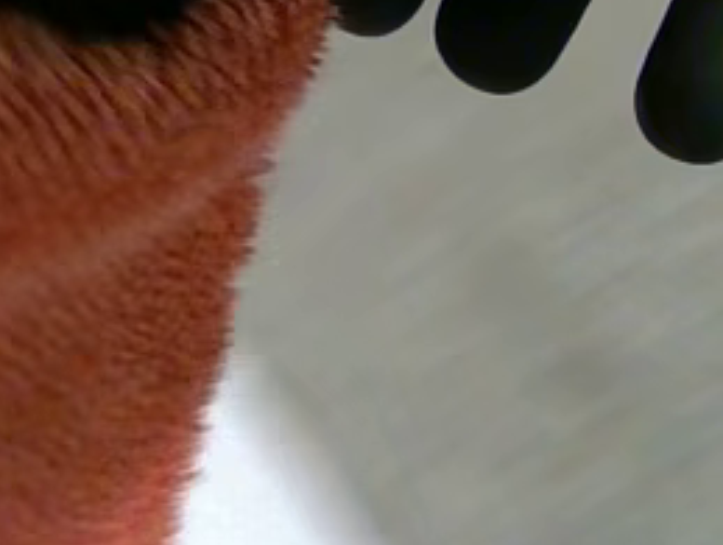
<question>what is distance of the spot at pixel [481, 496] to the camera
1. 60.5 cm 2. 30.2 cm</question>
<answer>1. 60.5 cm</answer>
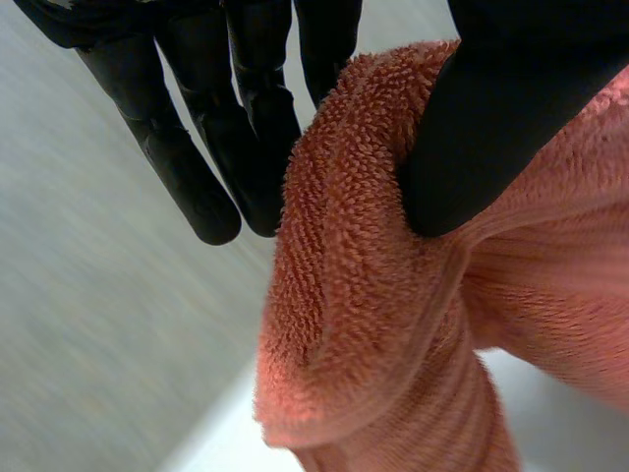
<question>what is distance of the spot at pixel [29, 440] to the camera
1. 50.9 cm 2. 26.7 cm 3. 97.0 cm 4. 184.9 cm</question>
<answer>1. 50.9 cm</answer>
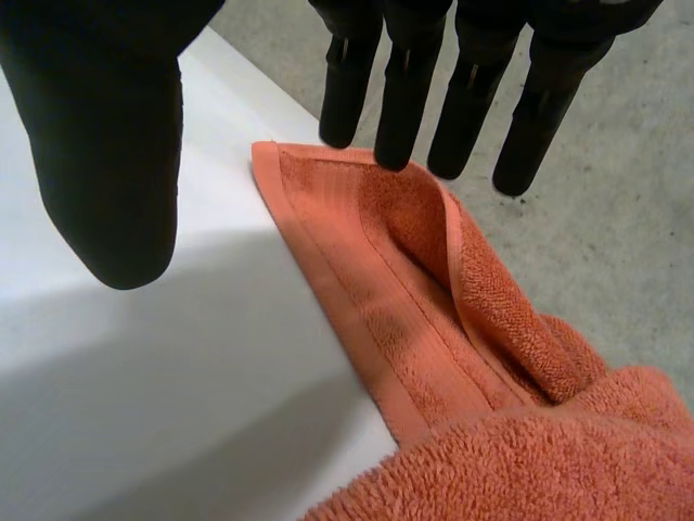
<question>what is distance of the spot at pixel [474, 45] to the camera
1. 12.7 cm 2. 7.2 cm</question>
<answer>1. 12.7 cm</answer>
